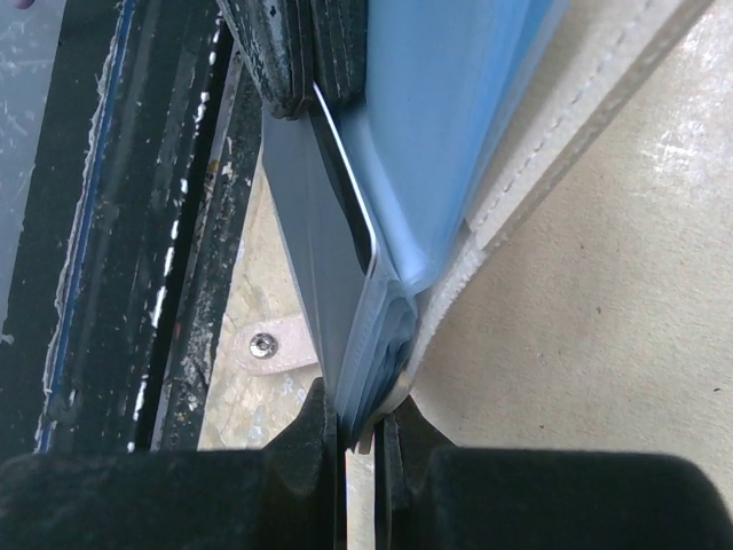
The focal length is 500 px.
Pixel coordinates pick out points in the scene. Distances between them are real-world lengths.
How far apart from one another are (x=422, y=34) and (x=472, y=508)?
0.066 m

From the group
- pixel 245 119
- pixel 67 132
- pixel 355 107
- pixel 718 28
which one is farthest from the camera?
pixel 67 132

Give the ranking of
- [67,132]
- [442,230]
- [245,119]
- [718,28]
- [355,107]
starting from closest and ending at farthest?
[442,230]
[355,107]
[718,28]
[245,119]
[67,132]

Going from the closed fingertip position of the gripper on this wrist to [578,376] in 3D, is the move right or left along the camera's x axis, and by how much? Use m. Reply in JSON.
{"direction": "right", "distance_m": 0.065}

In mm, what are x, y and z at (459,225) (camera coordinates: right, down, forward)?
(13, -7, 70)

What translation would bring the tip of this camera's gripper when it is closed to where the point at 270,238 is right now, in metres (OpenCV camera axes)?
(-0.038, -0.043, 0.057)

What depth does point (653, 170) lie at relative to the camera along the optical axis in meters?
0.144

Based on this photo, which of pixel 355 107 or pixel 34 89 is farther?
pixel 34 89

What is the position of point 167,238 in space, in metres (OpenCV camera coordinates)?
(-0.091, -0.016, 0.228)

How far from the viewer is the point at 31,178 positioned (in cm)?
26.9

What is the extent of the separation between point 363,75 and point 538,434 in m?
0.120

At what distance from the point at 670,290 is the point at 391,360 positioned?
9.9 cm

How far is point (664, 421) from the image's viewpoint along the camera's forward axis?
0.456ft

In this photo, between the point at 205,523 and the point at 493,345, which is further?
the point at 493,345

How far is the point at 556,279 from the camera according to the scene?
154 millimetres

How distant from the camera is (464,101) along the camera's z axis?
0.216 ft

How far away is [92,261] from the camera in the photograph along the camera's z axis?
24.7 cm

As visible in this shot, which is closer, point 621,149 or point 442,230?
point 442,230

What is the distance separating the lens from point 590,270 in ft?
0.492

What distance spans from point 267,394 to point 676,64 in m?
0.180

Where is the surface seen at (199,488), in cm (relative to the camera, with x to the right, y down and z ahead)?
(-1.1, 1.4, 3.2)

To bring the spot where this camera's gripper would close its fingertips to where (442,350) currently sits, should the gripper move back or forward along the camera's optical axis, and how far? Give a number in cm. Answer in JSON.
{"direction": "forward", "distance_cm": 2.2}

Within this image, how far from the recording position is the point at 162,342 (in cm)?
23.3

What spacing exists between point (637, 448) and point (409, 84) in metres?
0.125

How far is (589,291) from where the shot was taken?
0.150 meters

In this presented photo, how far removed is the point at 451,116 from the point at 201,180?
0.187 m

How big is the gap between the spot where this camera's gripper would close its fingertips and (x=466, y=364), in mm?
39
